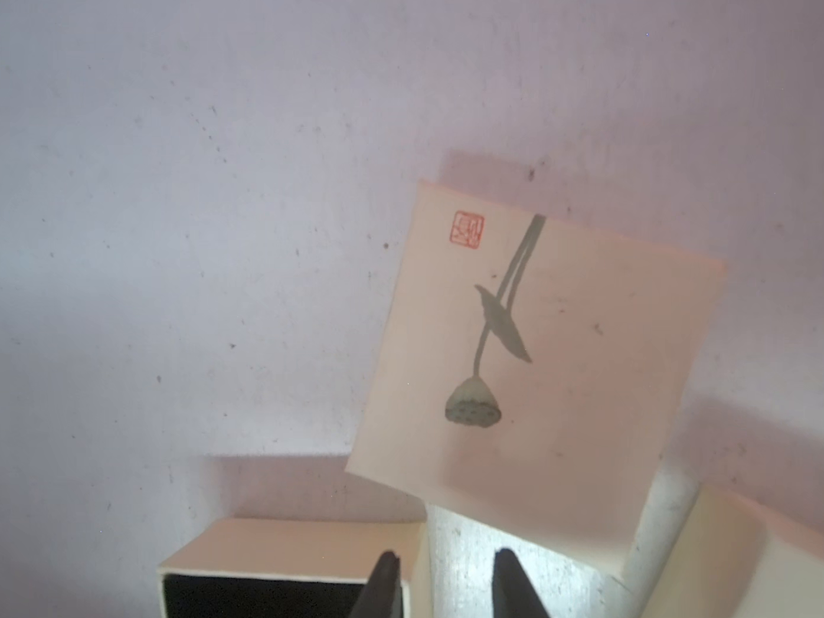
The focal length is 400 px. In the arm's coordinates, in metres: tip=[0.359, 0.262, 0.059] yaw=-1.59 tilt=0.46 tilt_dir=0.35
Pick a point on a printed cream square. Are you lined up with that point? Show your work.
Printed cream square: pixel (540, 373)
Spot straight below the gripper: (464, 524)
Error right in the image ≈ 0.022 m
Error up in the image ≈ 0.043 m
Image right, in the arm's axes = (cos(yaw), sin(yaw)) = (cos(-1.59), sin(-1.59)) = (-0.019, -1.000)
Image up, in the arm's axes = (-sin(yaw), cos(yaw)) = (1.000, -0.019)
Move = error right · image right + error up · image up = 0.022 · (-0.019, -1.000) + 0.043 · (1.000, -0.019) = (0.043, -0.023) m
Goal = tip + move = (0.359, 0.262) + (0.043, -0.023) = (0.402, 0.239) m
Distance to move = √(0.043² + (-0.023)²) = 0.049 m
Lined up (within 0.02 m)? 0.049 ≥ 0.02, so no
